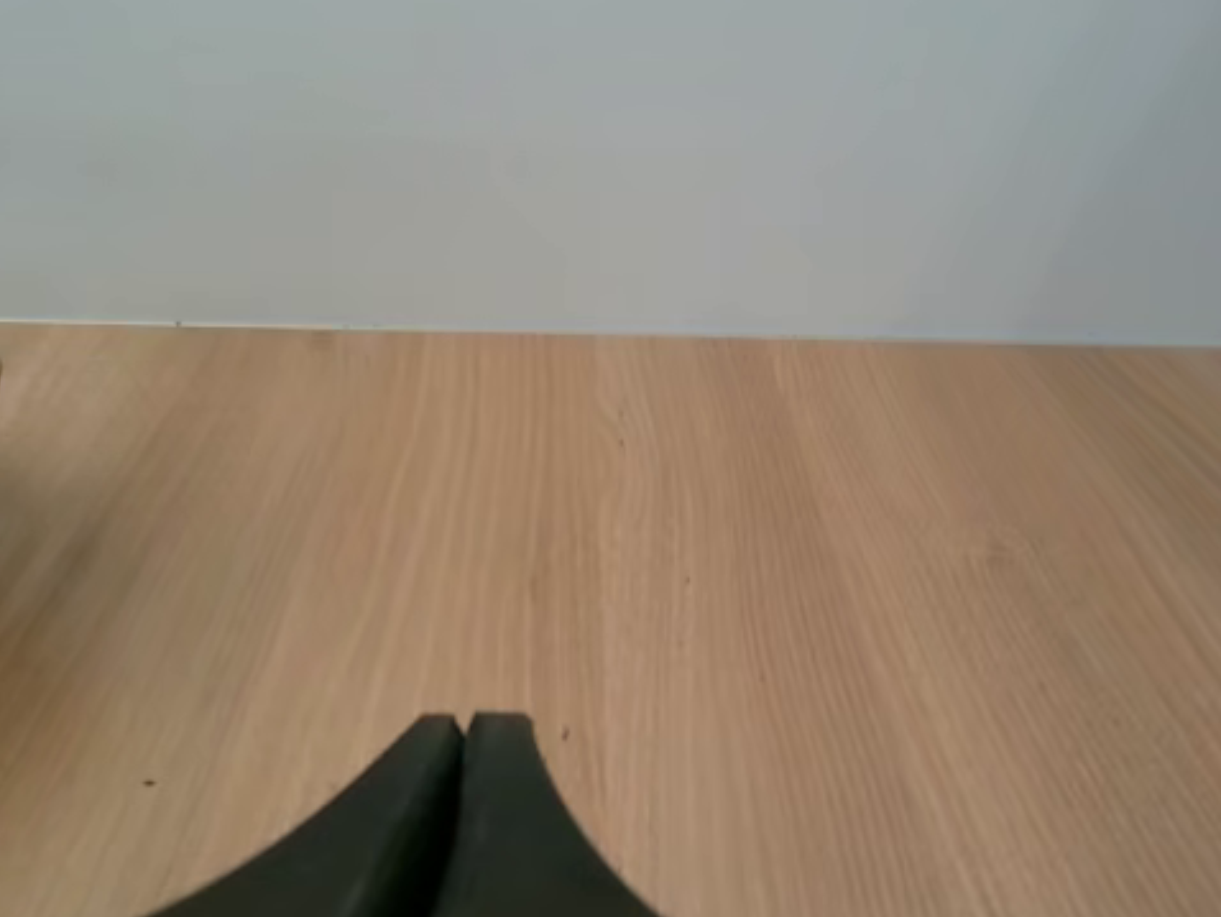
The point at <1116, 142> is 9.7cm above the table.
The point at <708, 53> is 12.9cm above the table.
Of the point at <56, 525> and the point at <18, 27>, the point at <18, 27> is higher.
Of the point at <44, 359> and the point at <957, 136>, the point at <44, 359> is lower.
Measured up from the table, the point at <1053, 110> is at 11.0cm.
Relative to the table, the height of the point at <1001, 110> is 10.9cm.
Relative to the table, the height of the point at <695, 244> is 4.6cm.
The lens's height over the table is 21.9cm.
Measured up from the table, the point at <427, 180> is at 7.3cm.
